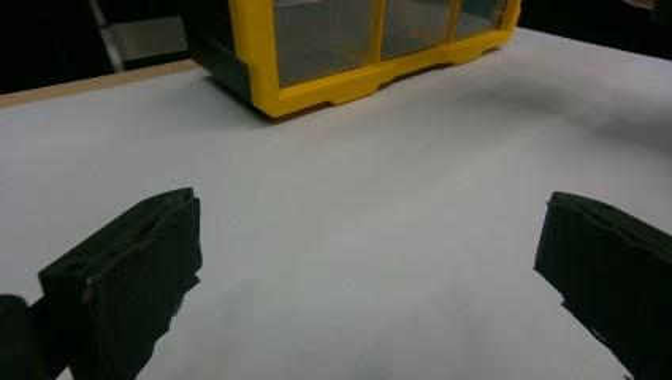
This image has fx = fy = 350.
<question>How far away from the viewer does pixel (76, 87) sit?
[a] 17cm
[b] 68cm
[c] 9cm
[d] 34cm</question>
<answer>d</answer>
<question>Depth of pixel (462, 24) from the viewer?
[a] 26cm
[b] 41cm</question>
<answer>b</answer>
<question>Kindly provide the distance between pixel (435, 56) and pixel (468, 24).
[a] 24cm
[b] 4cm
[c] 13cm
[d] 8cm</question>
<answer>d</answer>
<question>Of the two, pixel (487, 222) and pixel (324, 132), which is closest to the camera?
[a] pixel (324, 132)
[b] pixel (487, 222)</question>
<answer>b</answer>
<question>How far off is pixel (460, 129) from whoever took this picture?
[a] 5cm
[b] 9cm
[c] 30cm
[d] 16cm</question>
<answer>c</answer>
<question>66cm: is pixel (435, 56) farther than that from the camera?
[a] No
[b] Yes</question>
<answer>a</answer>
<question>Pixel (468, 24) is how far from the camera?
[a] 60cm
[b] 42cm
[c] 87cm
[d] 125cm</question>
<answer>b</answer>
